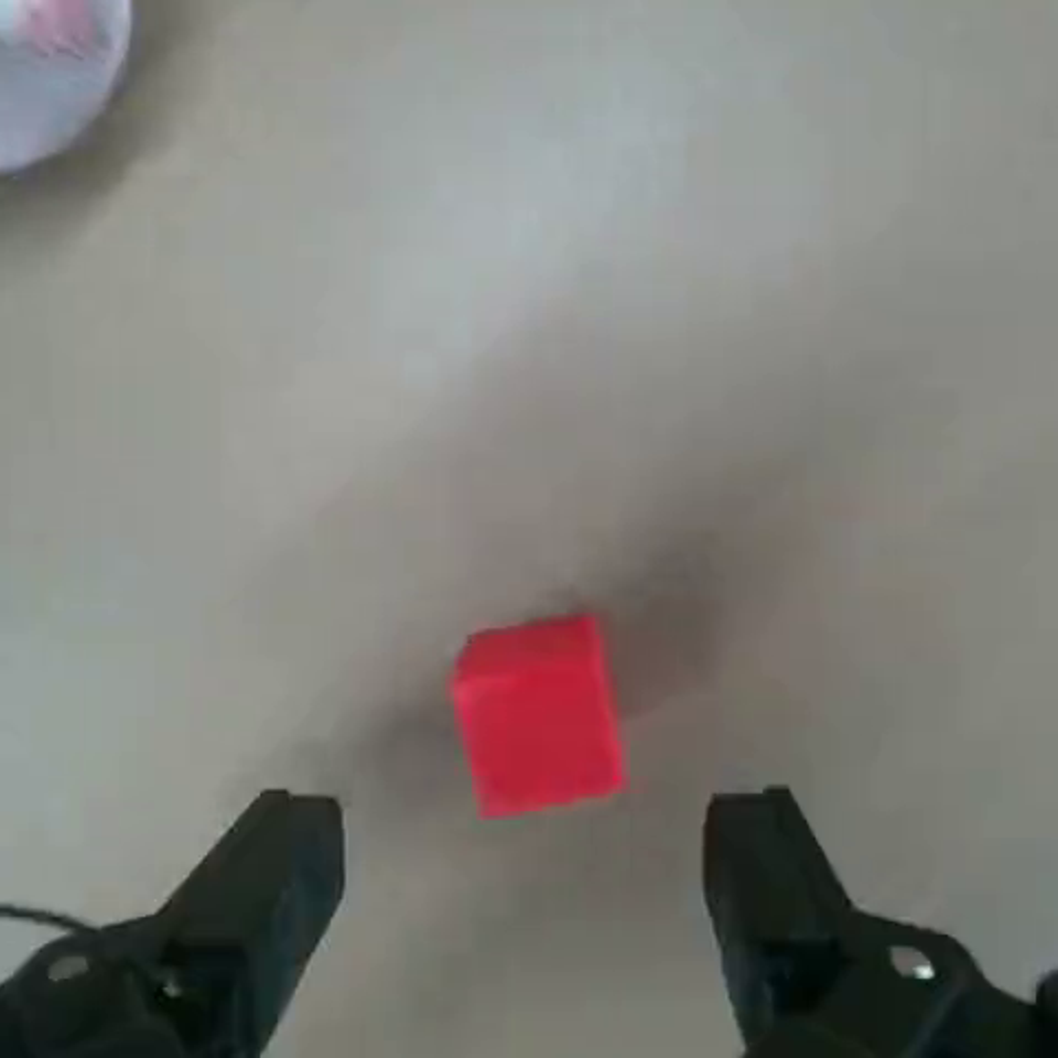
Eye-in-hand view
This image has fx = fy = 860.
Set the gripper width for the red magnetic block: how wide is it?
3.7 cm

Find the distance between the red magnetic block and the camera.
19.4 cm

